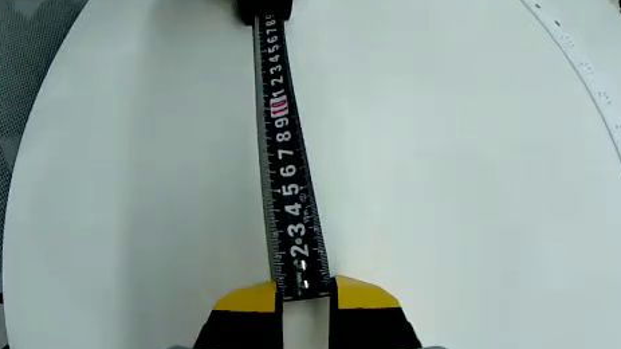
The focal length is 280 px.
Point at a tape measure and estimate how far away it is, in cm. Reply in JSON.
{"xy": [295, 239], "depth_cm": 12.3}
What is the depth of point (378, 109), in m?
0.171
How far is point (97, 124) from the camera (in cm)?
17.1
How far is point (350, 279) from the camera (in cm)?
10.6
